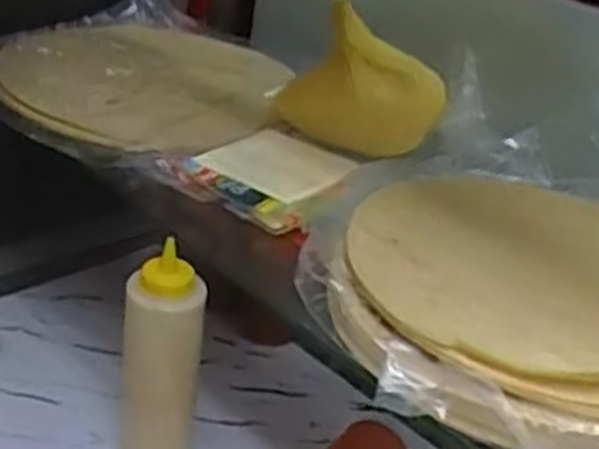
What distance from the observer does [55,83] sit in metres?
0.707

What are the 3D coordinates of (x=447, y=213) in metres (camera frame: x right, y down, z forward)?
(0.088, -0.007, 0.562)

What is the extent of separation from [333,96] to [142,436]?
1.043 ft

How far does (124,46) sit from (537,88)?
38.0 centimetres

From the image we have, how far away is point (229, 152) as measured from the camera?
2.155 ft

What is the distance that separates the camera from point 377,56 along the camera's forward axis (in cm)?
69.5

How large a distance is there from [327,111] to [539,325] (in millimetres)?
271

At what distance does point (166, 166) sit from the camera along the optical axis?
2.049 ft

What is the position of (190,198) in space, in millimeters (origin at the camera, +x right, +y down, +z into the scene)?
(-73, -18, 611)

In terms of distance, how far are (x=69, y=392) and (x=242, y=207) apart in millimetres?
318

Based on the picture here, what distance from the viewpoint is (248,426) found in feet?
2.690

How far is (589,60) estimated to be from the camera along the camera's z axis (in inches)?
25.16

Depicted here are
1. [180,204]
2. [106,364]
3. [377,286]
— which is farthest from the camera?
[106,364]

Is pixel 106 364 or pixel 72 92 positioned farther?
pixel 106 364

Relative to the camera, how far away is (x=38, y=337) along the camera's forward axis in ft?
2.905

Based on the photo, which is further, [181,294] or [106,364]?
[106,364]

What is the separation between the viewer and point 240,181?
1.983 ft

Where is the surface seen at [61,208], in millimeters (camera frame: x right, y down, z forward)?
(-237, -16, 894)

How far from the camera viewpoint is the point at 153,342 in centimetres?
68.5

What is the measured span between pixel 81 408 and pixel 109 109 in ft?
0.924

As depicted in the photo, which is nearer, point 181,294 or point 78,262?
point 181,294

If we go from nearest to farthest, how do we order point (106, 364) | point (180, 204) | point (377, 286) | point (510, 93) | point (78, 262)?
point (377, 286), point (180, 204), point (510, 93), point (106, 364), point (78, 262)

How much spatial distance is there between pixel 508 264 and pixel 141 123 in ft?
0.909
